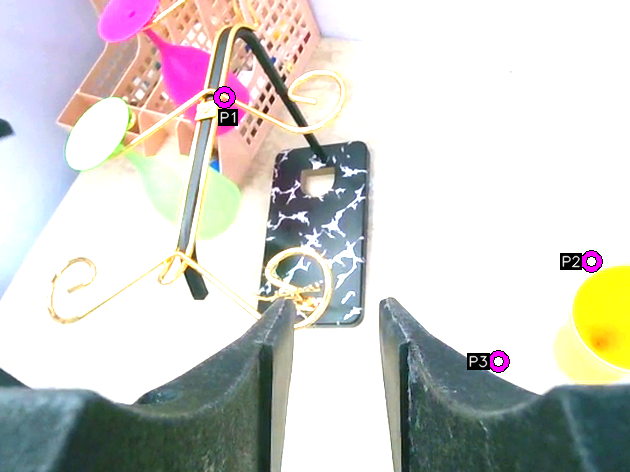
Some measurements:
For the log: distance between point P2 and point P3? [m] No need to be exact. 0.16 m
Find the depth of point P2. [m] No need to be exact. That's 0.51 m.
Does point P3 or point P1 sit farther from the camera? Looks like point P3.
